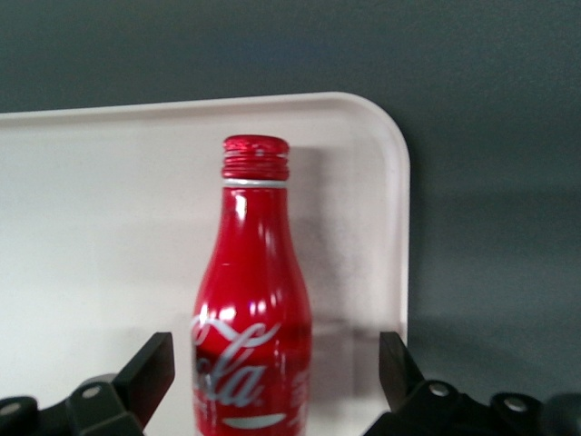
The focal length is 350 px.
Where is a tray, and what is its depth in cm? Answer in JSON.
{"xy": [91, 182], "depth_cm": 20.1}
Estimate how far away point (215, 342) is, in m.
0.142
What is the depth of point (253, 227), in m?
0.149
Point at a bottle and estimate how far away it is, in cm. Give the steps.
Location: (253, 301)
Opposite edges: (201, 285), (304, 285)
Apparent span = 304 - 201 = 103 px
Real span: about 4.6 cm
Distance = focal length * real span / apparent span = 350 * 4.6 / 103 = 15.6 cm
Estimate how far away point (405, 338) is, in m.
0.171
